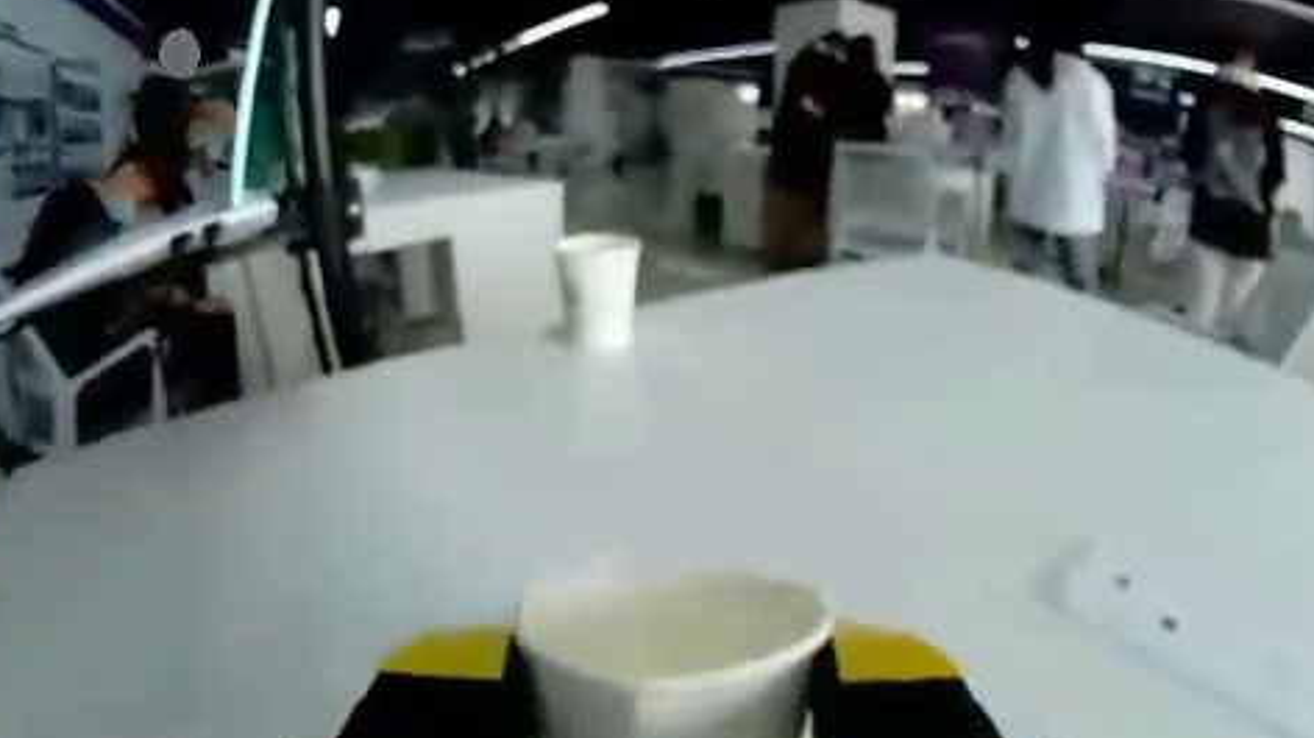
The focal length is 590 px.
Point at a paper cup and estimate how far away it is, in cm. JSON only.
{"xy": [599, 265], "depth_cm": 45.1}
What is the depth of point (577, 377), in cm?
42.5
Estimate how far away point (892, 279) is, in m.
0.68
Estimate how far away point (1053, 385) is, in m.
0.40
